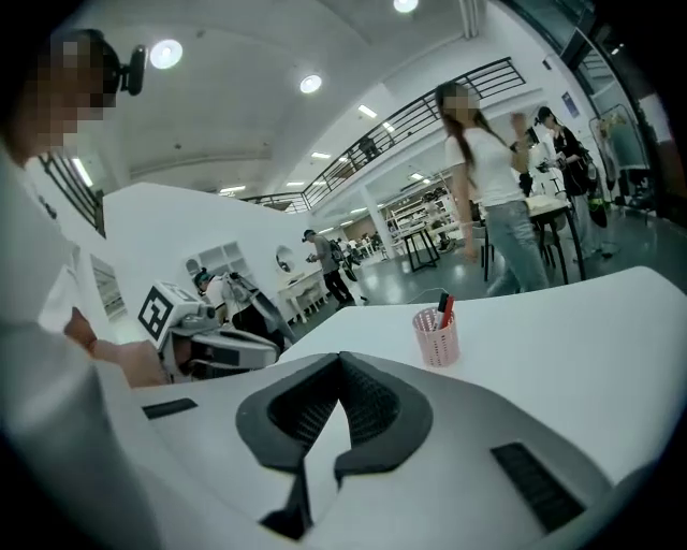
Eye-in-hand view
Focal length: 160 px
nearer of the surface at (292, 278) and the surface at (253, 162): the surface at (292, 278)
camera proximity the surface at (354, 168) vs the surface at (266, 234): the surface at (266, 234)
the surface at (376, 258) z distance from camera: 509 cm
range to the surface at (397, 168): 391 cm
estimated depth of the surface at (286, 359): 57 cm
